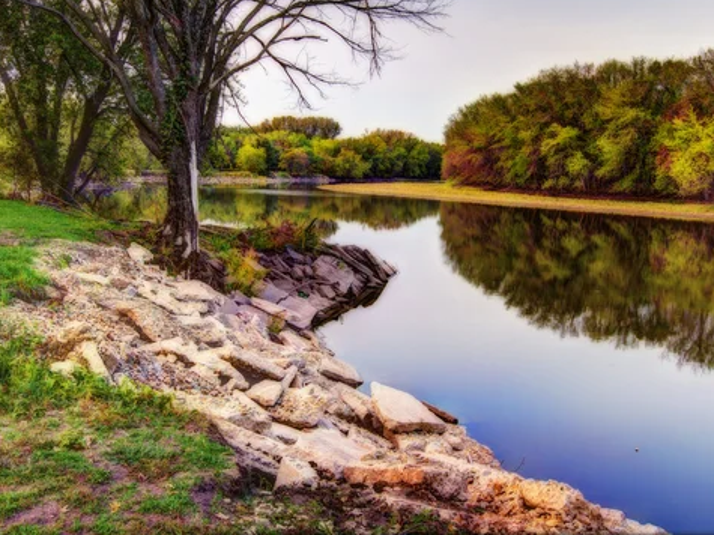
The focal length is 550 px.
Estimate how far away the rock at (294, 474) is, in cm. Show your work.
Opposite edges: (275, 477), (319, 477)
Actual size ≈ 31.3 cm
Size in the image = 319 − 275 = 44 px
Depth = focal length × actual size ÷ size in the image = 550 × 31.3 ÷ 44 = 391.2 cm
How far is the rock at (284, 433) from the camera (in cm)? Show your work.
Opposite edges: (270, 426), (297, 440)
Actual size ≈ 28.2 cm
Size in the image = √((297 − 270)² + (440 − 426)²) = 30 px
Depth = focal length × actual size ÷ size in the image = 550 × 28.2 ÷ 30 = 517.0 cm
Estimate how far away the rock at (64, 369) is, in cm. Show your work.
Opposite edges: (51, 363), (76, 371)
Actual size ≈ 24.1 cm
Size in the image = √((76 − 51)² + (371 − 363)²) = 26 px
Depth = focal length × actual size ÷ size in the image = 550 × 24.1 ÷ 26 = 509.8 cm
